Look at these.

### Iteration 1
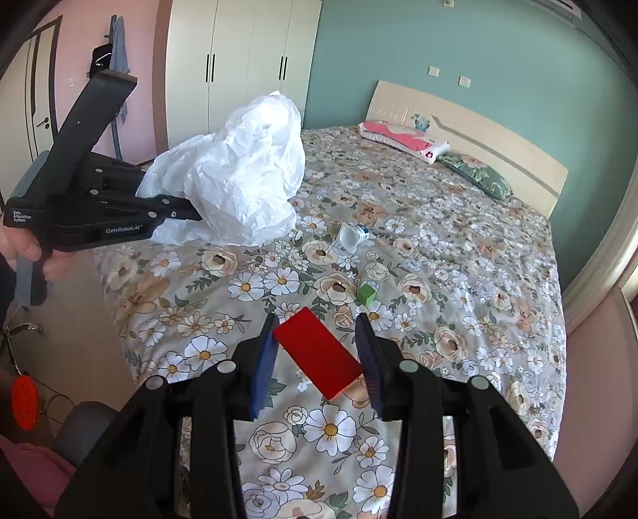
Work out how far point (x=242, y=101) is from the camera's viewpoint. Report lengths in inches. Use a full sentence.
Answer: The camera is separated from point (x=242, y=101) by 74.3 inches.

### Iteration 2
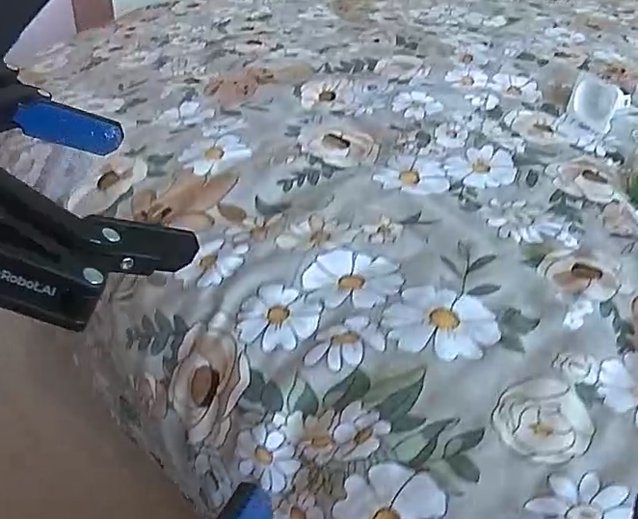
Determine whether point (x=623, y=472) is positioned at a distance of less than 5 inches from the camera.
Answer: no
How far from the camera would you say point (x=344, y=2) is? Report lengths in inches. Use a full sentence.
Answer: Point (x=344, y=2) has a depth from the camera of 46.2 inches.
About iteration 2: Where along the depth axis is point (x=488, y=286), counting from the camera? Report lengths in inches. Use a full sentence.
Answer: Along the camera's viewing axis, point (x=488, y=286) is 17.5 inches out.
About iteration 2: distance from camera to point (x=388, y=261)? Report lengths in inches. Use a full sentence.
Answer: In camera coordinates, point (x=388, y=261) has a depth of 18.8 inches.
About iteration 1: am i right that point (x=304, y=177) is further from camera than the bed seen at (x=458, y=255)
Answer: yes
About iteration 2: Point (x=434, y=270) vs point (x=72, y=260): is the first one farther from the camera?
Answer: yes
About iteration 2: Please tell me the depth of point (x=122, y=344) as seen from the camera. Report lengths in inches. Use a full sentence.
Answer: Point (x=122, y=344) sits 19.6 inches from the camera.
